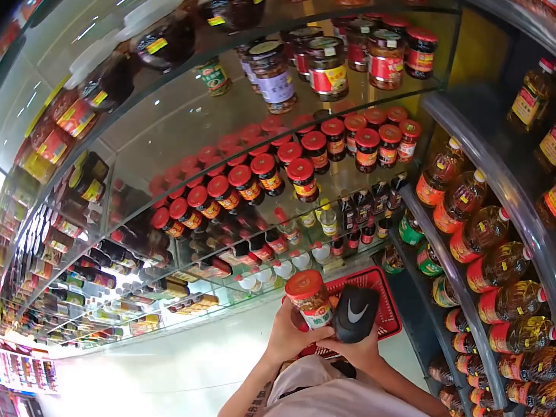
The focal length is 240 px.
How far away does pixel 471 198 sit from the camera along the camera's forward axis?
0.432 m

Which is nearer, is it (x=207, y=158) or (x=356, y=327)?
(x=356, y=327)

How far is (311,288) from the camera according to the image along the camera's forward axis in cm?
36.1

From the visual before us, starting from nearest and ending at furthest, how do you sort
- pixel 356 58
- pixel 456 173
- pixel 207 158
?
pixel 356 58, pixel 456 173, pixel 207 158

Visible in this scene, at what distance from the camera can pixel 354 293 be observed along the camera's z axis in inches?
14.26

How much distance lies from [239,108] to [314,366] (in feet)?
2.710

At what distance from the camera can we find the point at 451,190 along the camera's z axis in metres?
0.506

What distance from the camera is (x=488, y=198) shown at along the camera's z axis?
16.18 inches

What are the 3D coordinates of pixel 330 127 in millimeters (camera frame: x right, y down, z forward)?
(142, -229, 625)

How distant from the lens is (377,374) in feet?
1.080

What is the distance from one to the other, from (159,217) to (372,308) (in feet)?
1.986

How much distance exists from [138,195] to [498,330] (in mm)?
1189

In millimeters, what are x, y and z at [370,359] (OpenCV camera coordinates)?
(163, 276, 342)

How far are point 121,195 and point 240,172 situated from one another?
15.65 inches

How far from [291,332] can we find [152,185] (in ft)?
2.125

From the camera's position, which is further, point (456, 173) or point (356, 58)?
point (456, 173)

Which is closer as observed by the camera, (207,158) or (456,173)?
(456,173)

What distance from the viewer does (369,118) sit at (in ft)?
1.976

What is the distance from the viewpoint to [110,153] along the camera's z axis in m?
0.571

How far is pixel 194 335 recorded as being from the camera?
1730 millimetres

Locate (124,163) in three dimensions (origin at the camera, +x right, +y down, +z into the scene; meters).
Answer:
(-0.592, -0.181, 0.751)

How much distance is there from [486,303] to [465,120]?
1.627 feet

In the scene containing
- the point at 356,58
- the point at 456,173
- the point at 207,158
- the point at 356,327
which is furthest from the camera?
the point at 207,158
